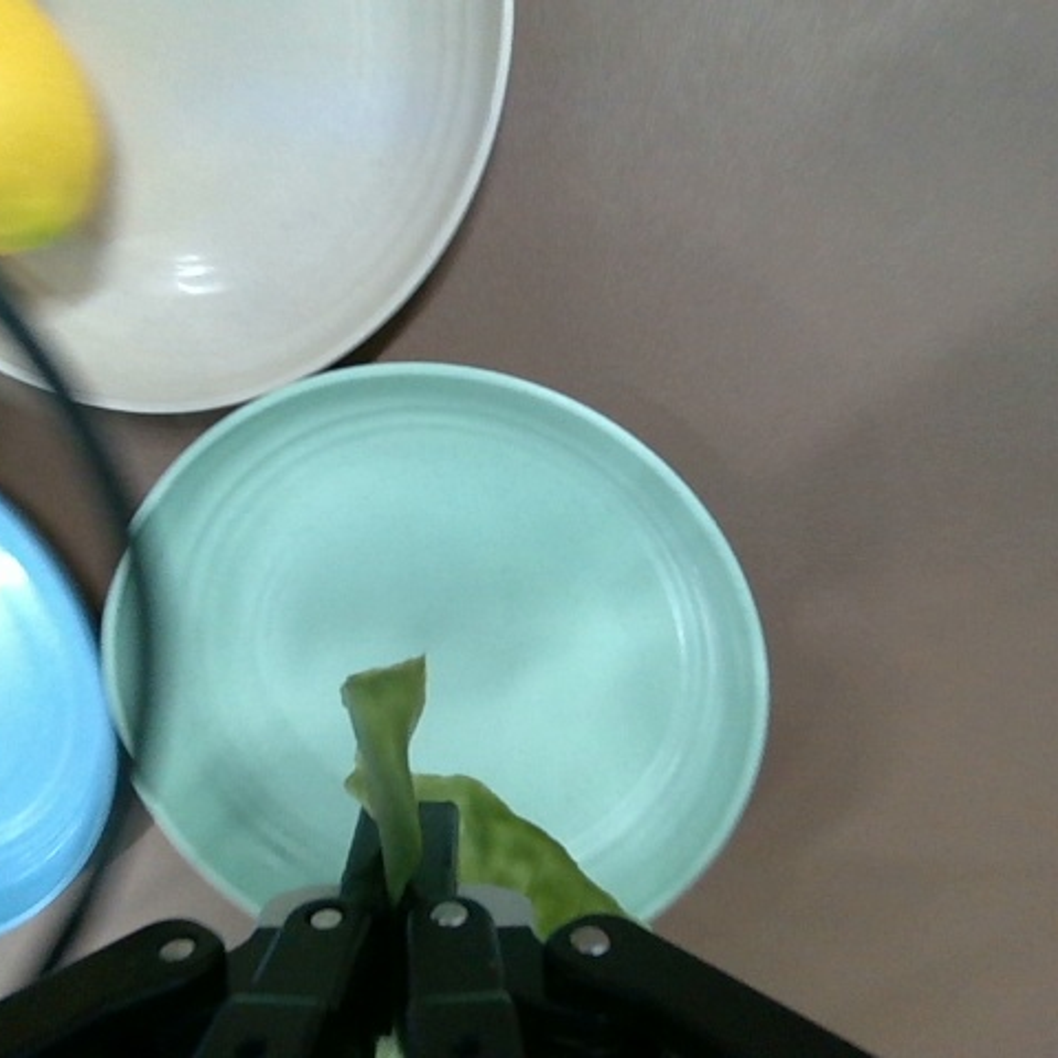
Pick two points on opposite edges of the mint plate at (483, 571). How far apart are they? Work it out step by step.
Actual size ≈ 19.1 cm
Opposite edges: (106, 636), (765, 647)
Apparent size = √((765 - 106)² + (647 - 636)²) = 659 px
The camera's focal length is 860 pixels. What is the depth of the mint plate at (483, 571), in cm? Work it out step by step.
Depth = focal length · actual size / apparent size = 860 · 19.1 / 659 = 24.9 cm
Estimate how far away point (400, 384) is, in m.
0.23
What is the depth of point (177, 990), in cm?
10.3
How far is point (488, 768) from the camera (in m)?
0.27
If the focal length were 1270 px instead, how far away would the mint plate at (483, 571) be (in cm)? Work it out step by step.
Depth = focal length · actual size / apparent size = 1270 · 19.1 / 659 = 36.8 cm
